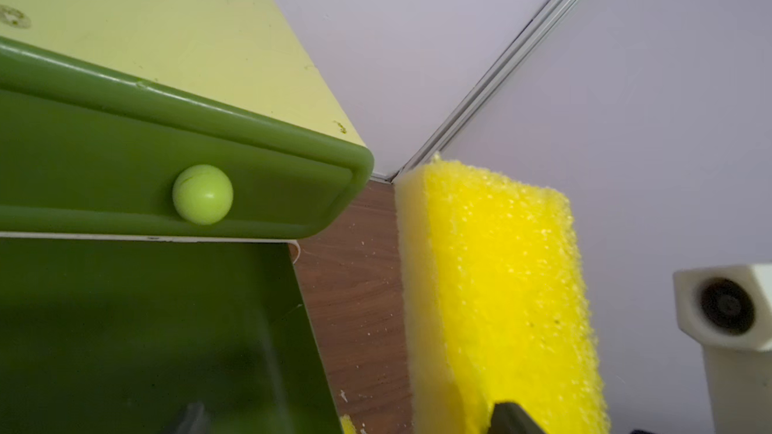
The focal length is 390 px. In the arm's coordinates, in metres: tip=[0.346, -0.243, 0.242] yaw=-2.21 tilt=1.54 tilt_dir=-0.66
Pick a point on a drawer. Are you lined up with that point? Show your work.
Drawer: at (28, 351)
Spot straight below the gripper: (345, 399)
Offset right in the picture ≈ -0.093 m
Offset up in the picture ≈ 0.097 m
Picture right, in the arm's axes = (cos(yaw), sin(yaw)) = (cos(-2.21), sin(-2.21)) = (-0.597, -0.803)
Picture up, in the arm's axes = (-sin(yaw), cos(yaw)) = (0.803, -0.597)
Move = offset right × picture right + offset up × picture up = -0.093 × (-0.597, -0.803) + 0.097 × (0.803, -0.597) = (0.133, 0.017) m
Target = tip + move = (0.346, -0.243) + (0.133, 0.017) = (0.479, -0.226) m
Length of the move = √(0.133² + 0.017²) = 0.134 m
Lined up (within 0.02 m)? 0.134 ≥ 0.02, so no
